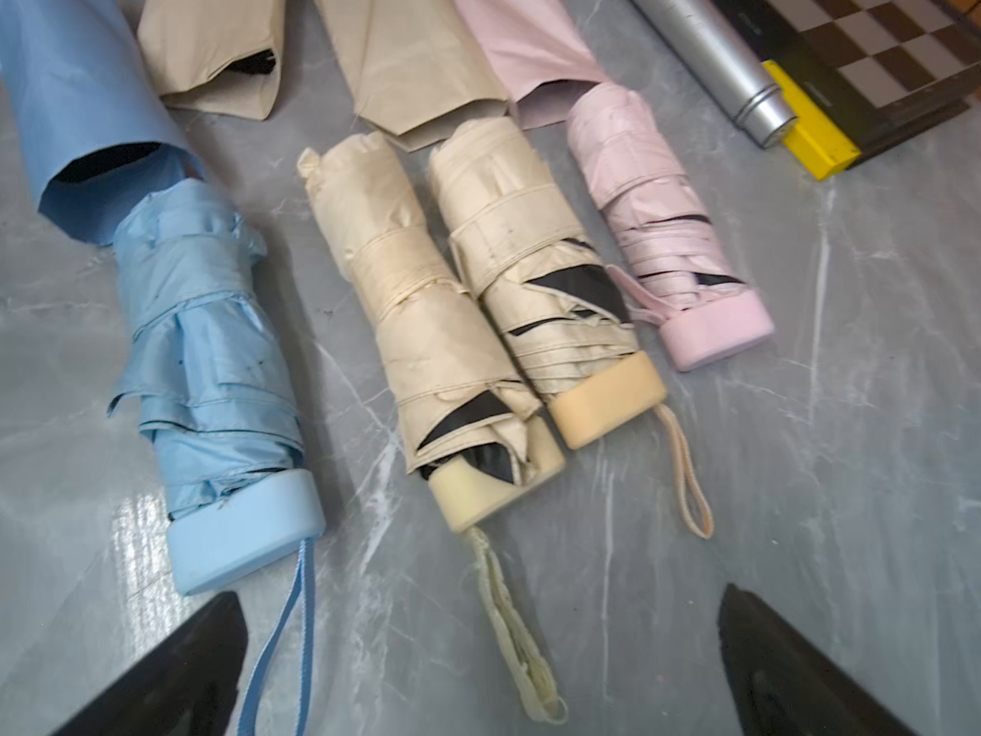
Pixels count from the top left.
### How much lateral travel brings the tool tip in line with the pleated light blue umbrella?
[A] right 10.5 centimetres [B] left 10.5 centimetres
B

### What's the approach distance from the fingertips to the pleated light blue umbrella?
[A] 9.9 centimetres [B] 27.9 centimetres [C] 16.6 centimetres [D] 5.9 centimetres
A

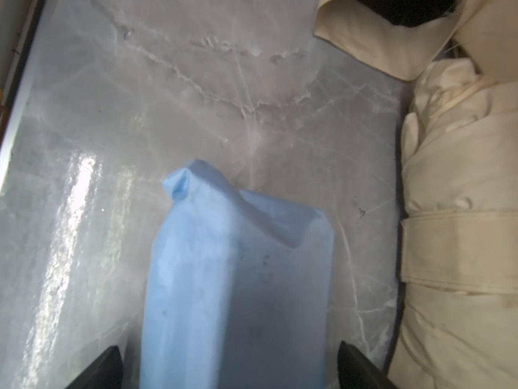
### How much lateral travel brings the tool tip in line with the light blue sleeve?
left 0.1 centimetres

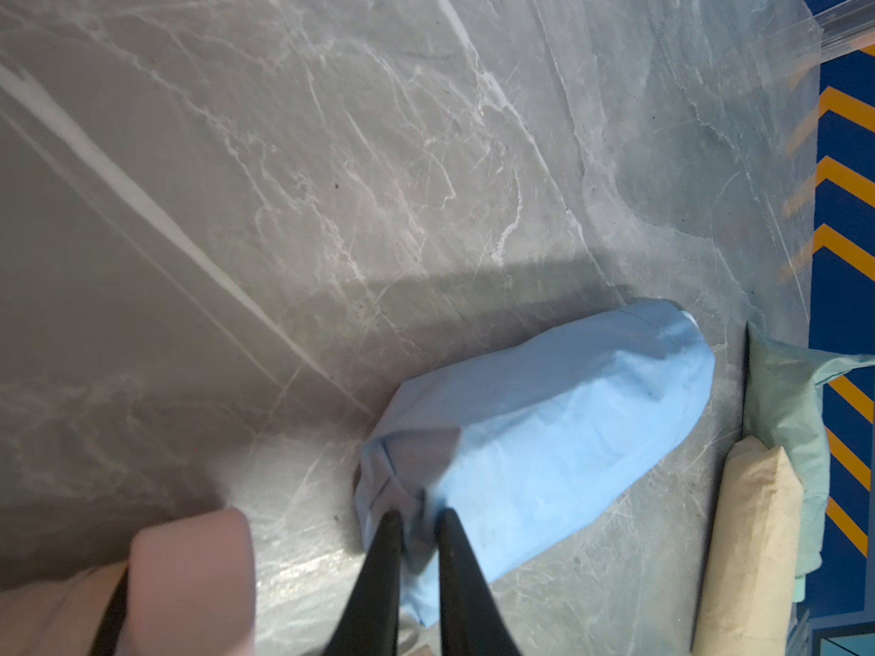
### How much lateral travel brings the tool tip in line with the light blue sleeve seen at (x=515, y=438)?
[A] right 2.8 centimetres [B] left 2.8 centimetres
A

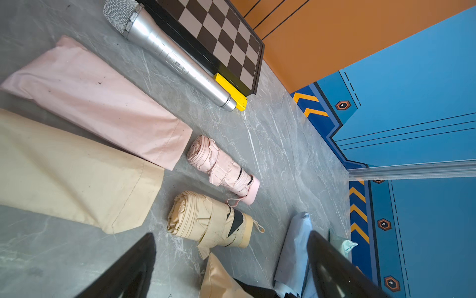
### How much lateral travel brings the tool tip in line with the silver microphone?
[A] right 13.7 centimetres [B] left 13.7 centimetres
B

